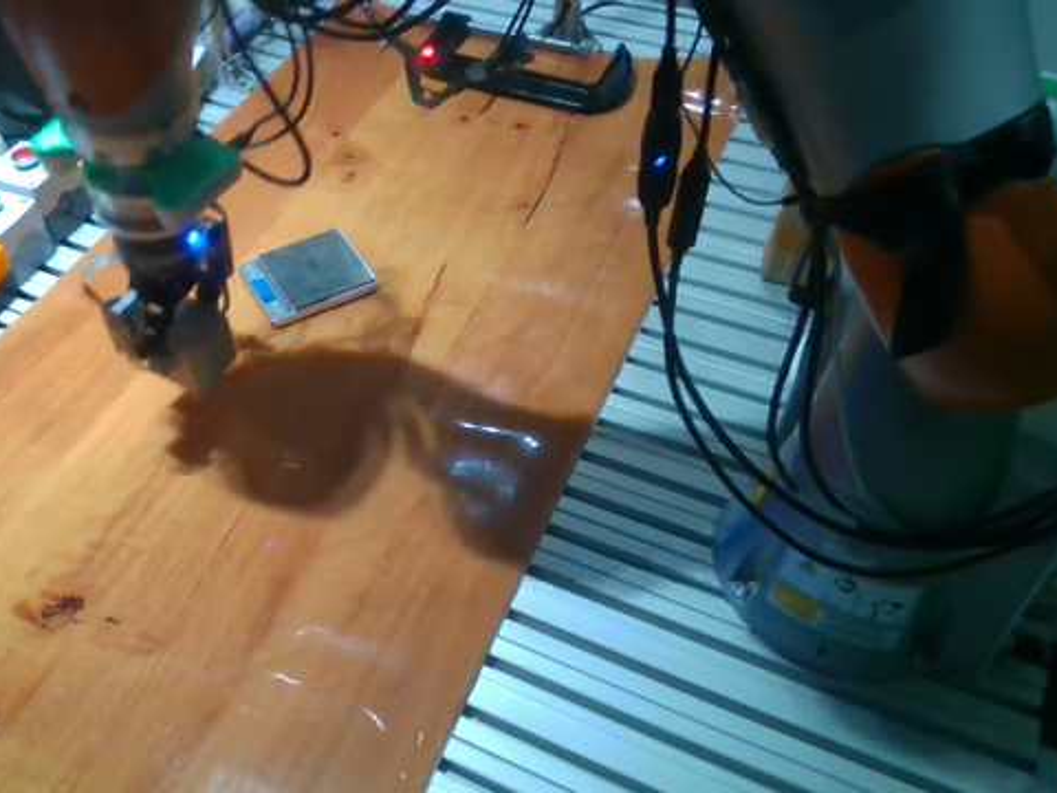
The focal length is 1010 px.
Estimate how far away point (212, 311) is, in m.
0.957
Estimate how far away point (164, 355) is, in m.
0.908
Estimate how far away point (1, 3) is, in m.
0.630
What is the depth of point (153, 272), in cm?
82.9
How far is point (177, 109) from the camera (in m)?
0.716
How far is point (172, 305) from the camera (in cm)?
87.6
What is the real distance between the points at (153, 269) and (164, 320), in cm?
6.2
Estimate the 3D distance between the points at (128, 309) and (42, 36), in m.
0.260
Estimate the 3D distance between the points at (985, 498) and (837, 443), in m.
0.095
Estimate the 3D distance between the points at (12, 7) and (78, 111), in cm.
8.1
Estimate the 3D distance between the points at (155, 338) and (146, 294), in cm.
5.1
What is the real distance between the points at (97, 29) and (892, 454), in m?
0.576
